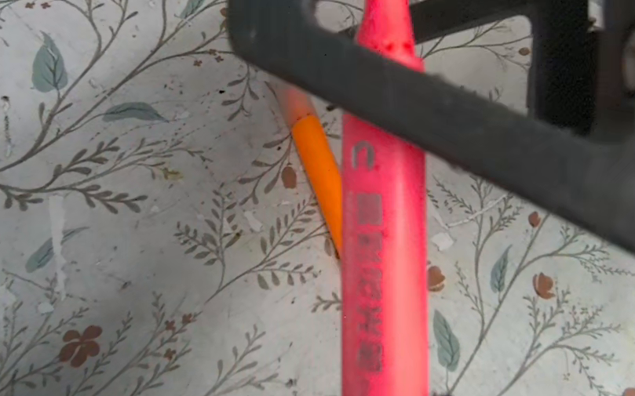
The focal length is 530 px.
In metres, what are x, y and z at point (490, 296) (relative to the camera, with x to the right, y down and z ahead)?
(0.082, 0.042, 0.246)

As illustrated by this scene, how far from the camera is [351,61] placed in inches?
3.14

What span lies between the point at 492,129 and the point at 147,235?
19.3 centimetres

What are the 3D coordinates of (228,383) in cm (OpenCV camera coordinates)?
(-3.2, 6.5, 22.0)

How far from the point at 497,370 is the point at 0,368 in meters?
0.19

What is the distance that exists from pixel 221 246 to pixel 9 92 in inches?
4.61

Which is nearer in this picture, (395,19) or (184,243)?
(395,19)

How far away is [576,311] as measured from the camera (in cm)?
24.8

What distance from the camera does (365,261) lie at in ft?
0.29

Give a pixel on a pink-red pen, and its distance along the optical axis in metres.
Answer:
(383, 243), 0.088 metres

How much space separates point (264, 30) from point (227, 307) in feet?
0.53

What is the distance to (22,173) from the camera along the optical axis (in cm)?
24.1

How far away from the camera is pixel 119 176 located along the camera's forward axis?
0.24 metres

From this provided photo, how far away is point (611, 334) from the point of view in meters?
0.25

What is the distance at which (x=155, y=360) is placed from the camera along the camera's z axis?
22.0 centimetres

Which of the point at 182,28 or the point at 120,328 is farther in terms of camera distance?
the point at 182,28

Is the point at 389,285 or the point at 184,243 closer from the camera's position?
the point at 389,285

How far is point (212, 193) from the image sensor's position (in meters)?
0.25
